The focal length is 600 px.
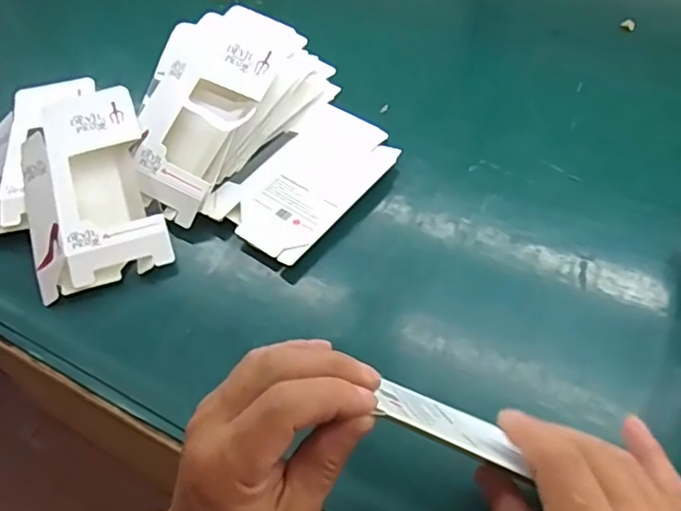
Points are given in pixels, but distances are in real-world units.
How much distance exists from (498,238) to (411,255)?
8.9 cm

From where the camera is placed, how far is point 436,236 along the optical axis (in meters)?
0.598

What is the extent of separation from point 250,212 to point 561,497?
0.407 m

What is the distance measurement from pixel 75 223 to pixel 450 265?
362mm

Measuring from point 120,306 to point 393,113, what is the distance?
0.389 meters

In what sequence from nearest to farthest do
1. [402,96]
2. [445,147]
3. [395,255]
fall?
[395,255] → [445,147] → [402,96]

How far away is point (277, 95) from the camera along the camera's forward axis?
681 millimetres

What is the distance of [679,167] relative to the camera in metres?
0.640

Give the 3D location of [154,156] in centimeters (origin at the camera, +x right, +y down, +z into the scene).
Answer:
(-19.5, -10.3, 61.9)

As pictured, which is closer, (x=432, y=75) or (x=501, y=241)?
(x=501, y=241)

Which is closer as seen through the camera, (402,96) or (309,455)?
(309,455)

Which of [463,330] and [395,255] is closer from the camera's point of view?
[463,330]

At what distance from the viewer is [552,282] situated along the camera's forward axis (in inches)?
22.04

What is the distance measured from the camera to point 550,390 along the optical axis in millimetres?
491

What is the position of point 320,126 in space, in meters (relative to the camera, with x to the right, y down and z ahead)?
(-0.023, -0.149, 0.688)

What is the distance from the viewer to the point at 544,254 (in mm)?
580

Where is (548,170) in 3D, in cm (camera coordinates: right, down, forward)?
(22.4, -9.2, 65.5)

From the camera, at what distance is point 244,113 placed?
2.004ft

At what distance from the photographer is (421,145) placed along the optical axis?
27.11 inches

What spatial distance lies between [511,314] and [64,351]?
0.405 m

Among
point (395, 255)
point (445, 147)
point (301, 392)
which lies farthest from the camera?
point (445, 147)

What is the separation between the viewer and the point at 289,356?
0.284 metres

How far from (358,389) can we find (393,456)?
0.202 meters
